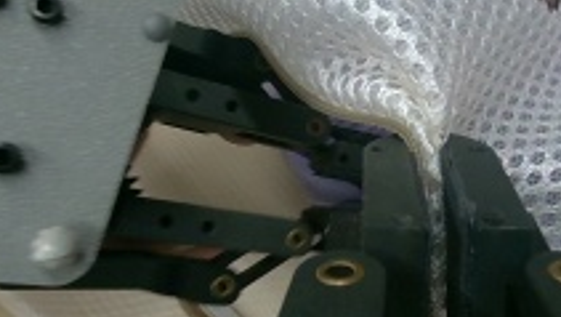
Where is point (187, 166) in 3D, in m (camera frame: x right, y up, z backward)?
(-0.038, -0.003, -0.253)

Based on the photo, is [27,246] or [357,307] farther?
[27,246]

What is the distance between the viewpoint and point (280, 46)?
145 mm

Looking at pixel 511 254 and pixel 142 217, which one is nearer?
pixel 511 254

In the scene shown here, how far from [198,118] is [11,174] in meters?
0.04

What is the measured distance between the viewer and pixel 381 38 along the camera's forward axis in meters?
0.12

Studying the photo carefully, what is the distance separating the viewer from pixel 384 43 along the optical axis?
0.12 meters

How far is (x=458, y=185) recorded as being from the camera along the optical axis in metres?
0.09

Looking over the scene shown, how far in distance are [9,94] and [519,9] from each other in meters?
0.12

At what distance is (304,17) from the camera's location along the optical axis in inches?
5.16

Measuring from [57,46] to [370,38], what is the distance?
0.06m

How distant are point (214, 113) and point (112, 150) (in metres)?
0.03

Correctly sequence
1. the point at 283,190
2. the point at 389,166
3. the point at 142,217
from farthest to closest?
the point at 283,190 → the point at 142,217 → the point at 389,166

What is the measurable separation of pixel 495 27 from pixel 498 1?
11 millimetres

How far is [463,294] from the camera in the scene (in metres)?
0.08

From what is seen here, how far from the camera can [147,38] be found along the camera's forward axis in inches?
4.75

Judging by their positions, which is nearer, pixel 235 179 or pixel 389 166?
pixel 389 166

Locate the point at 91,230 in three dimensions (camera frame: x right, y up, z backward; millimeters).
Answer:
(-38, -15, -127)

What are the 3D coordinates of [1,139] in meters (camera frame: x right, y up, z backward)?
(-0.051, 0.004, -0.116)

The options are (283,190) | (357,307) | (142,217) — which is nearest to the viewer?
(357,307)

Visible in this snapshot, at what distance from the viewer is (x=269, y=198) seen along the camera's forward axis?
0.772 ft

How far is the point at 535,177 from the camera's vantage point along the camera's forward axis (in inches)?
4.70

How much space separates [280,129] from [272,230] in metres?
0.03
